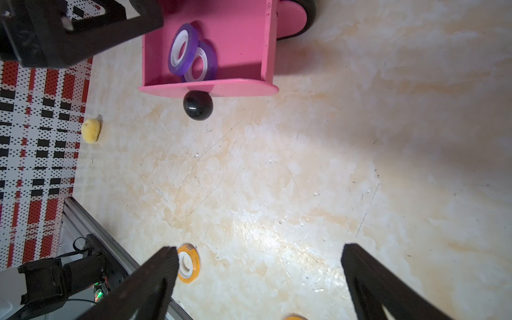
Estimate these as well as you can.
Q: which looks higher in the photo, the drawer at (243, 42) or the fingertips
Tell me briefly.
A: The drawer at (243, 42) is higher in the photo.
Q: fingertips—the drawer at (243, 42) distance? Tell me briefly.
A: Looks like 184 mm.
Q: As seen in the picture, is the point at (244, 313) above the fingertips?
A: No.
